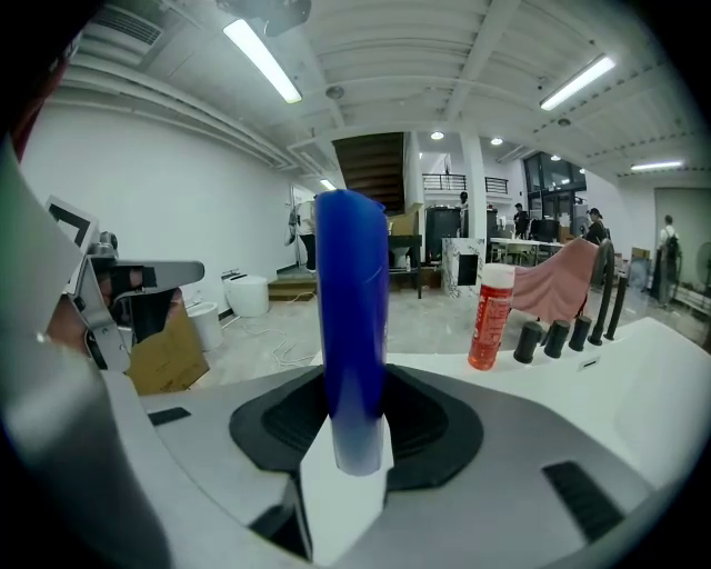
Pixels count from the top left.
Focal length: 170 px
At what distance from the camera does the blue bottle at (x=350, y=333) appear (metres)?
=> 0.07
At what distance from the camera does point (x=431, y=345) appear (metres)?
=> 1.25
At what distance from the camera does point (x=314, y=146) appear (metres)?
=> 2.67
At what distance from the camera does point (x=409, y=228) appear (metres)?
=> 2.41
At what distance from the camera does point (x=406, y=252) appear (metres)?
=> 2.77
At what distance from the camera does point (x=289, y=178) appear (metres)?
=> 3.56
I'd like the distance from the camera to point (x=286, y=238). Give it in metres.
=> 3.59
